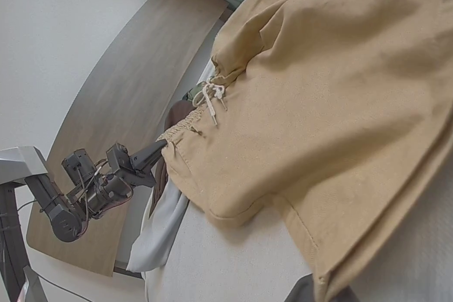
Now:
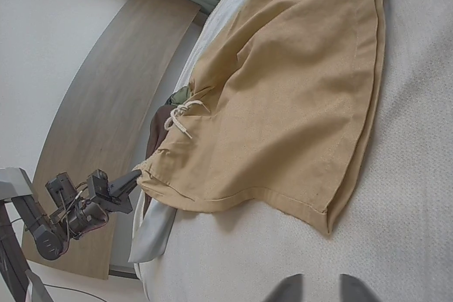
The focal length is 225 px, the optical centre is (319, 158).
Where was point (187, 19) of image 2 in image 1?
[213, 15]
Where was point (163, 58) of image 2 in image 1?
[187, 53]
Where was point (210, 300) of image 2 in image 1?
out of view
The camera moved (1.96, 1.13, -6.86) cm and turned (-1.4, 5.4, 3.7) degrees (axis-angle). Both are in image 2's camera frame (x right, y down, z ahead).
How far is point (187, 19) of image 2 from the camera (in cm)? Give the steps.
In image 1: (213, 15)
Lens distortion: too large to triangulate
Estimated depth ≈ 105.8 cm
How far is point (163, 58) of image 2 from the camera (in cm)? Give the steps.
In image 1: (187, 53)
Lens distortion: too large to triangulate
Estimated depth ≈ 94.7 cm
